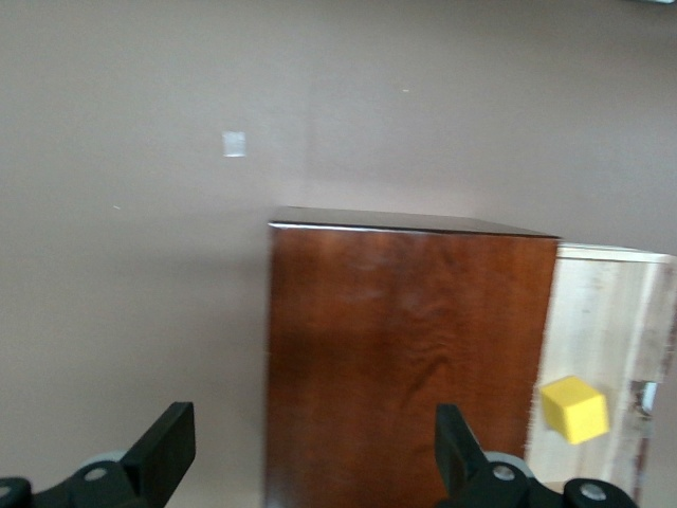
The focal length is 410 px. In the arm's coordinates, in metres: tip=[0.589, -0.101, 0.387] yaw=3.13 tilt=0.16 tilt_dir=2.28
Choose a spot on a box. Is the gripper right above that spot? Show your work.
Box: at (402, 349)
Where the gripper would land: (306, 288)
Offset right in the picture ≈ 0.083 m
Offset up in the picture ≈ -0.060 m
Picture right, in the arm's axes = (cos(yaw), sin(yaw)) = (cos(3.13), sin(3.13)) = (-1.000, 0.012)
Picture up, in the arm's axes = (-sin(yaw), cos(yaw)) = (-0.012, -1.000)
Move = offset right · picture right + offset up · picture up = 0.083 · (-1.000, 0.012) + (-0.060) · (-0.012, -1.000) = (-0.082, 0.061) m
Target = tip + move = (0.589, -0.101) + (-0.082, 0.061) = (0.507, -0.040) m
Length of the move = √((-0.082)² + 0.061²) = 0.102 m
Lined up (within 0.02 m)? 0.102 ≥ 0.02, so no
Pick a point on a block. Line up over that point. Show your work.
Block: at (575, 409)
Where the gripper would land: (306, 288)
Offset right in the picture ≈ 0.296 m
Offset up in the picture ≈ -0.170 m
Picture right, in the arm's axes = (cos(yaw), sin(yaw)) = (cos(3.13), sin(3.13)) = (-1.000, 0.012)
Picture up, in the arm's axes = (-sin(yaw), cos(yaw)) = (-0.012, -1.000)
Move = offset right · picture right + offset up · picture up = 0.296 · (-1.000, 0.012) + (-0.170) · (-0.012, -1.000) = (-0.294, 0.174) m
Target = tip + move = (0.589, -0.101) + (-0.294, 0.174) = (0.295, 0.073) m
Length of the move = √((-0.294)² + 0.174²) = 0.342 m
Already lined up (within 0.02 m)? 0.342 ≥ 0.02, so no
